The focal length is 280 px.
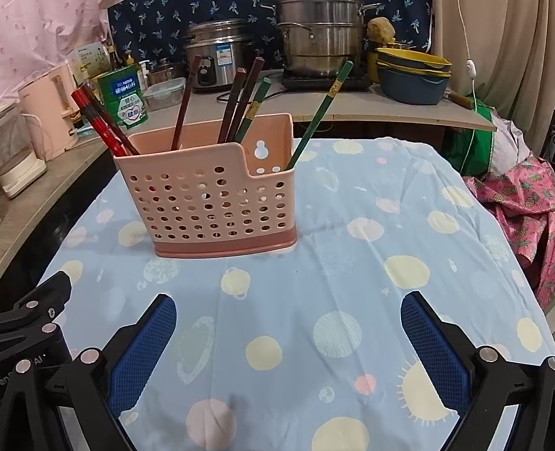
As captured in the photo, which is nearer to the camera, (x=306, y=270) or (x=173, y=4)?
(x=306, y=270)

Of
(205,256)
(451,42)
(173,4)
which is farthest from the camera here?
(173,4)

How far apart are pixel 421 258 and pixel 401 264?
0.030 meters

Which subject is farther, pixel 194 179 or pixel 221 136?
pixel 194 179

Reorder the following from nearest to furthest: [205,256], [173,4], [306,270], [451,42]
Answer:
[306,270] < [205,256] < [451,42] < [173,4]

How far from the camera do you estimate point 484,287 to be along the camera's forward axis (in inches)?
9.96

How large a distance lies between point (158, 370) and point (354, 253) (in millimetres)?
248

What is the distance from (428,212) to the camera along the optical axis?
14.20 inches

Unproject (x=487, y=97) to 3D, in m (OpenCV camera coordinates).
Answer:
(0.952, -0.583, 0.895)

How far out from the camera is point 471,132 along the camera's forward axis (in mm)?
696

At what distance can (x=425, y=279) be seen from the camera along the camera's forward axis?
0.902 ft

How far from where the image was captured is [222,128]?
22.5 cm

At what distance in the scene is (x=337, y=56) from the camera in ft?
2.312

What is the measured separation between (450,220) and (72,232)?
599mm

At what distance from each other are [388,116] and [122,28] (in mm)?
1229

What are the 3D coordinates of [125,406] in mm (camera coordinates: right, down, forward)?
(-48, 57, 64)

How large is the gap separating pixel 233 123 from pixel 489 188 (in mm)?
842

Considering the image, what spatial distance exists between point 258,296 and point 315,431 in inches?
5.85

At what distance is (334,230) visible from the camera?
34.7 cm

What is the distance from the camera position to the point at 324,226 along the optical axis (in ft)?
1.160

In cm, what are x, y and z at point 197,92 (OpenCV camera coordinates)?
(-29.5, -47.6, 89.3)

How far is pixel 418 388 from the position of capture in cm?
19.0

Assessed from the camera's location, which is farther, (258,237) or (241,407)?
(258,237)
